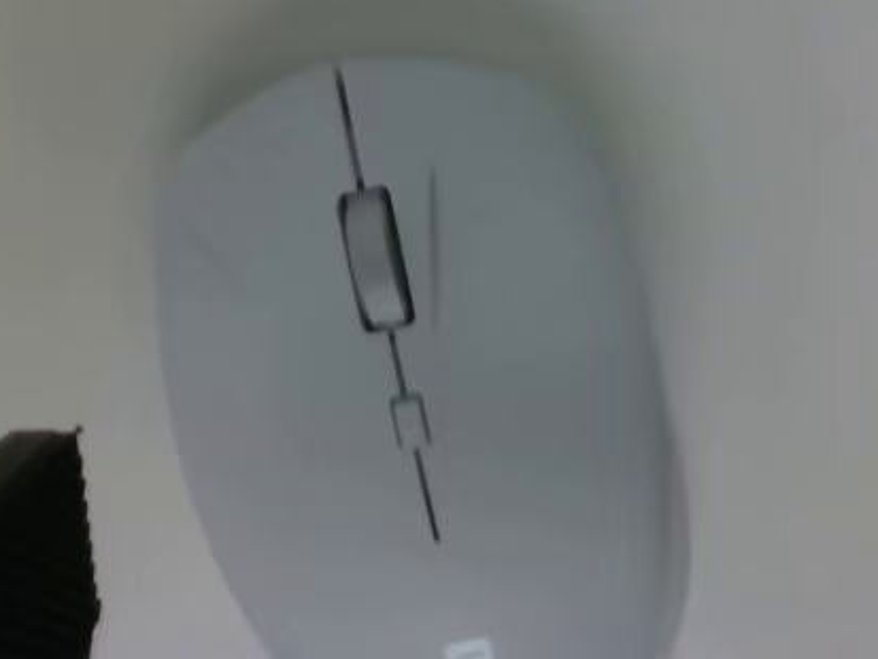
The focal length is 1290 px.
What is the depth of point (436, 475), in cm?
16.4
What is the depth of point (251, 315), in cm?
16.2
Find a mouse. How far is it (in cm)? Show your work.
Location: (407, 341)
Edge pixels: (172, 417), (649, 330)
Apparent size = √((649 - 172)² + (417 - 330)²) = 485 px
True size ≈ 6.2 cm
Distance from the camera = focal length · true size / apparent size = 1290 · 6.2 / 485 = 16.5 cm
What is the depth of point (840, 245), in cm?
16.6
